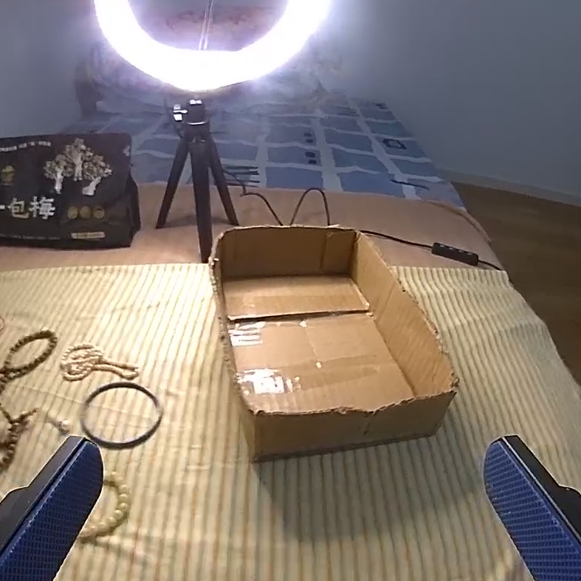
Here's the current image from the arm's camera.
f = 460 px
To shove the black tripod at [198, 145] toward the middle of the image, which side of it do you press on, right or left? Left.
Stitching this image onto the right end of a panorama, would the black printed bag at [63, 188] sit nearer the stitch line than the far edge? Yes.
